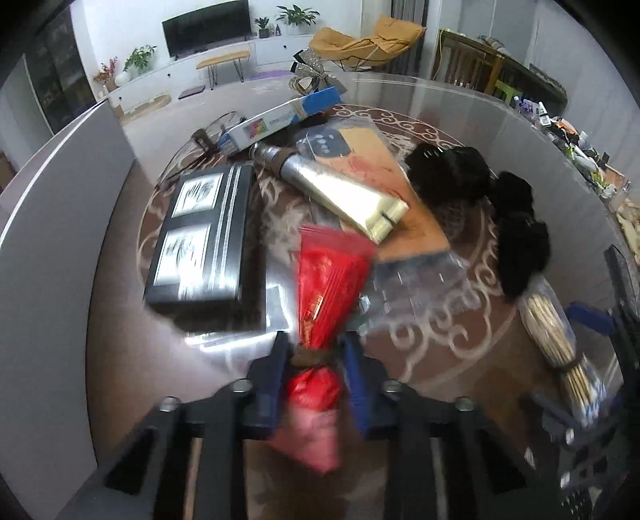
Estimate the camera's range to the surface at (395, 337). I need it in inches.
about 5.7 in
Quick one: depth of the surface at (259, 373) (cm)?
about 9.2 cm
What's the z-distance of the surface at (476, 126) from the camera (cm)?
about 31.7 cm
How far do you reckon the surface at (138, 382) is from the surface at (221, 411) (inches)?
about 4.9 in
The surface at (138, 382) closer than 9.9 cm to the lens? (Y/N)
N
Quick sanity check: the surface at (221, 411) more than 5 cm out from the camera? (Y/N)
Y
